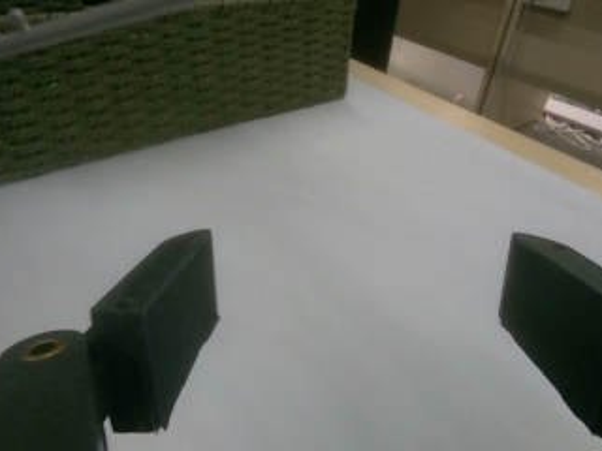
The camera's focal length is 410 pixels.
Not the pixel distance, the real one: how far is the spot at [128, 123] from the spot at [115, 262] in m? 0.158 m
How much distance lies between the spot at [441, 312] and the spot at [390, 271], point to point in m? 0.044 m
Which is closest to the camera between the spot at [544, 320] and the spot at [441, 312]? the spot at [544, 320]
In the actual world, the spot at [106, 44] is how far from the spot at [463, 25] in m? 1.641 m
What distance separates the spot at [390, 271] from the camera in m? 0.276 m
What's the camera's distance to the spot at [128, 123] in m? 0.380 m
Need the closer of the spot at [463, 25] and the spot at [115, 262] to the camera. the spot at [115, 262]
